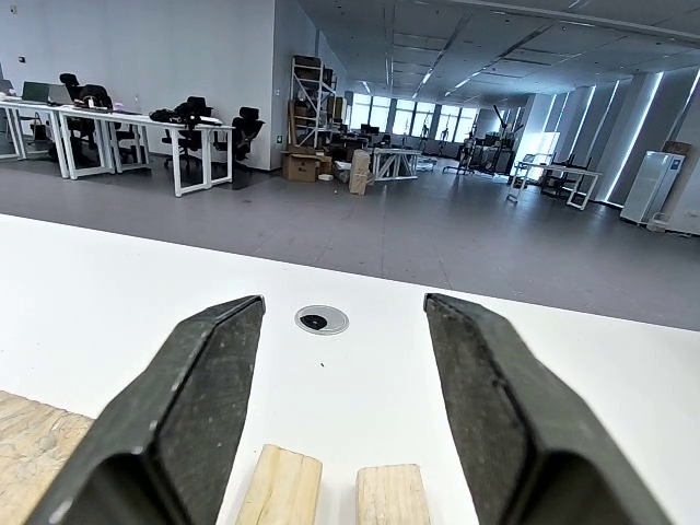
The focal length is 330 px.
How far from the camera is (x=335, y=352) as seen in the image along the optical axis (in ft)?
1.006

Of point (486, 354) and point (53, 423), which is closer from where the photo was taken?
point (486, 354)

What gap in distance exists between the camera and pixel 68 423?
7.12 inches

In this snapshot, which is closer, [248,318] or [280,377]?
[248,318]

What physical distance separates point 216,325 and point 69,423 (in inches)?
6.97

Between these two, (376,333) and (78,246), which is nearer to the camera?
(376,333)

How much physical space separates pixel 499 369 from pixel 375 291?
36.3 cm

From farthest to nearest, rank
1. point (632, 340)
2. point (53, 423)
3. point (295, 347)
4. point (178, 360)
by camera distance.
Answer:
1. point (632, 340)
2. point (295, 347)
3. point (53, 423)
4. point (178, 360)

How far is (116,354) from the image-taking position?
0.886 ft

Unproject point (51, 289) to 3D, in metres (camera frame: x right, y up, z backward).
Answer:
(-0.303, -0.005, -0.342)

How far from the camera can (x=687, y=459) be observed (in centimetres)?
24.2

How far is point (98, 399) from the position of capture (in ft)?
0.754

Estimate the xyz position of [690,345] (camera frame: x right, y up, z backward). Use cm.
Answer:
(42.0, -7.4, -39.9)

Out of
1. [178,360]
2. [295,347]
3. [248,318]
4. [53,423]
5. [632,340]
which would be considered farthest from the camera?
[632,340]

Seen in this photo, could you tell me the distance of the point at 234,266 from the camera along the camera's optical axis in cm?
44.0

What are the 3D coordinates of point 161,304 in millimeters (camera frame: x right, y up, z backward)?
(-189, -21, -342)

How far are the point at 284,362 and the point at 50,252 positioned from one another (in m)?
0.355

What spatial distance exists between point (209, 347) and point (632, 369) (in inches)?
16.94

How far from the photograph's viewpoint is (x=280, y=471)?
0.177 metres

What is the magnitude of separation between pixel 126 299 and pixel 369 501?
12.16 inches

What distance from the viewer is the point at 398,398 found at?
0.869 feet

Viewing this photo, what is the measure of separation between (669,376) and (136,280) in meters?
0.579

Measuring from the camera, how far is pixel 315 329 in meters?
0.335
